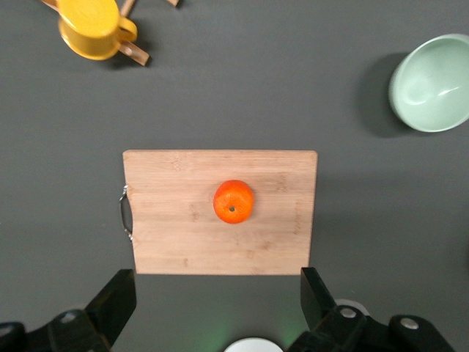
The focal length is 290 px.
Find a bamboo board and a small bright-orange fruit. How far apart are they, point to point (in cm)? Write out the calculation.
Bamboo board: pixel (168, 220), depth ≈ 51.7 cm
Small bright-orange fruit: pixel (234, 202), depth ≈ 44.6 cm
Difference across the image ≈ 12.7 cm
Depth difference = 51.7 − 44.6 = 7.1 cm
Distance = √(difference across the image² + depth difference²) = √(12.7² + 7.1²) = 14.5 cm
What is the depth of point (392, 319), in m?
0.101
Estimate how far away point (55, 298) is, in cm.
57.4
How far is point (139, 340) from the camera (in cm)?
60.1
